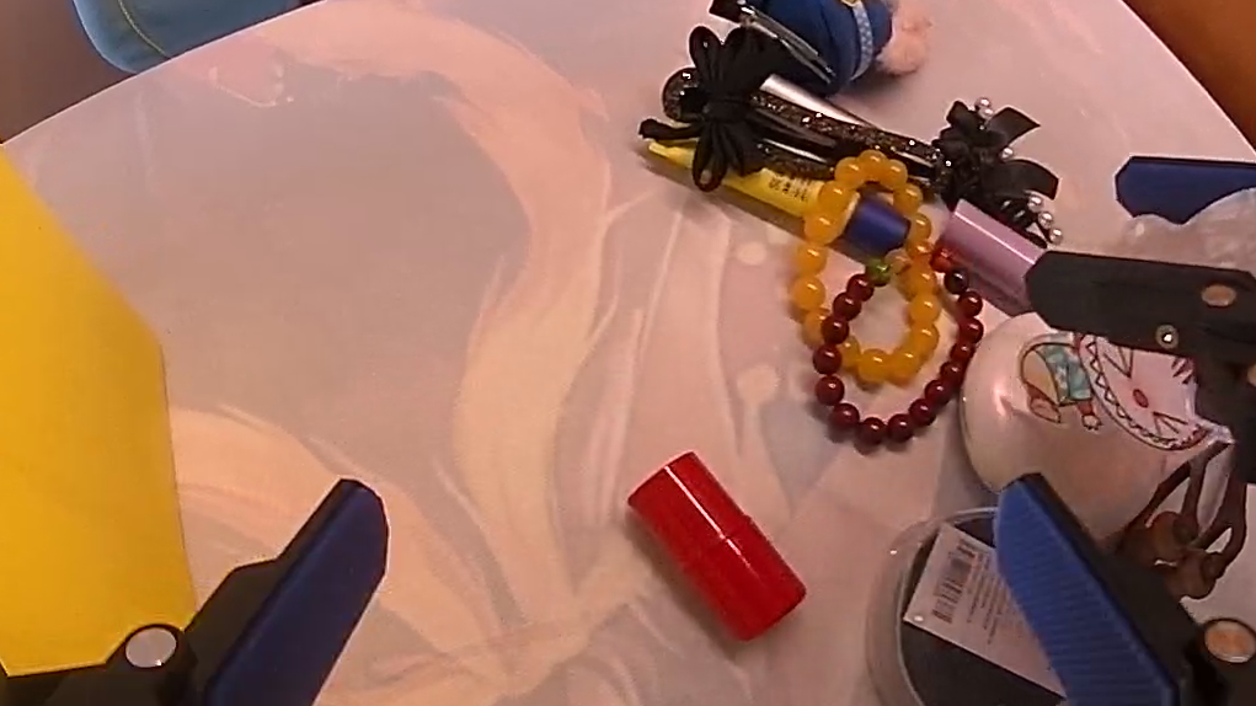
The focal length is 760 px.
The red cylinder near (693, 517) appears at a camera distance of 20.1 centimetres.
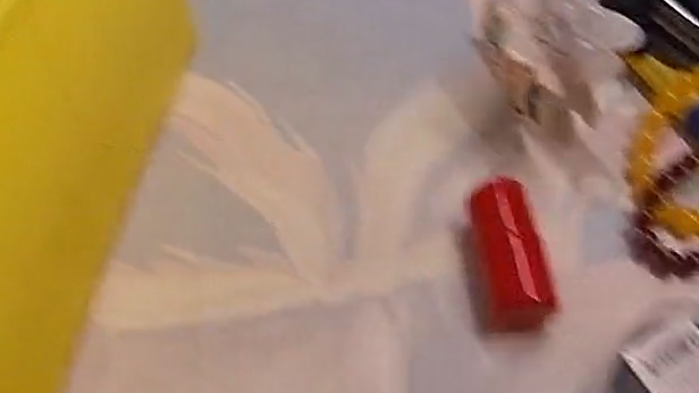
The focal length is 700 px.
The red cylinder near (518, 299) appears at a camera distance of 23.2 centimetres.
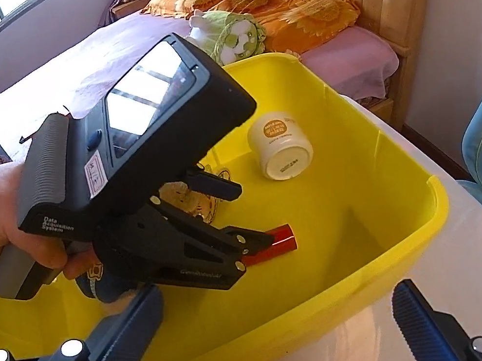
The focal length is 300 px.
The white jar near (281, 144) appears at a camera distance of 28.1 centimetres.
